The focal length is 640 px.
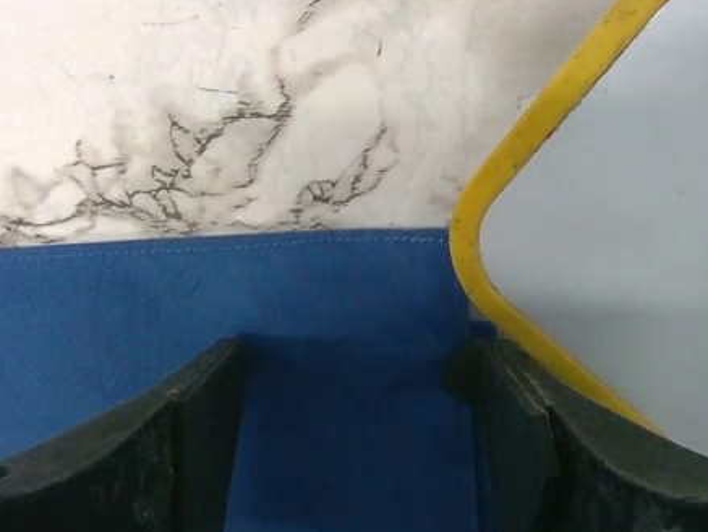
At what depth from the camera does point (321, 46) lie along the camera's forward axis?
154 millimetres

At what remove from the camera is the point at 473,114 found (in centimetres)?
15.0

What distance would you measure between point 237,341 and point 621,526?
0.329 feet

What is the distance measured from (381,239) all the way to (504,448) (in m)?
0.056

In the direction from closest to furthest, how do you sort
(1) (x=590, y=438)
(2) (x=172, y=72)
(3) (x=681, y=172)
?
(1) (x=590, y=438) → (3) (x=681, y=172) → (2) (x=172, y=72)

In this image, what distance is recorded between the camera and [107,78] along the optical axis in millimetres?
160

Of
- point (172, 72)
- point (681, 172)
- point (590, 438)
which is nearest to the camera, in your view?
point (590, 438)

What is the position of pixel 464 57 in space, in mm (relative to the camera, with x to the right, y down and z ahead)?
(26, -49, 150)

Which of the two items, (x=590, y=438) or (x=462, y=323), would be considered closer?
(x=590, y=438)

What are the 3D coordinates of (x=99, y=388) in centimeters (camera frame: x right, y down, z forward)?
(-6.0, 2.9, 15.4)

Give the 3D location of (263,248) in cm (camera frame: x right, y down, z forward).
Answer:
(-2.1, -0.4, 15.3)

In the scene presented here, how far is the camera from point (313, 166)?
0.508 feet

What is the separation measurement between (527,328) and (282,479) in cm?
6.6

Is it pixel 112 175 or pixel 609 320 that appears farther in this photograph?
pixel 112 175

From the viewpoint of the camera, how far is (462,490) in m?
0.146

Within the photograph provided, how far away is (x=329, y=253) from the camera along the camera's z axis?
0.150 metres

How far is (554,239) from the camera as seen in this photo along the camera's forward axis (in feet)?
0.454

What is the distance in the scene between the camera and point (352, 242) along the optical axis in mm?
150

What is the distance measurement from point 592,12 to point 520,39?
0.018 metres

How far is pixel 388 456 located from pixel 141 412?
0.066 m

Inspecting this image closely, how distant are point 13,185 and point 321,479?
10.5cm

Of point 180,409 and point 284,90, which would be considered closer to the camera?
point 180,409

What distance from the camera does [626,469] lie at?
70 millimetres
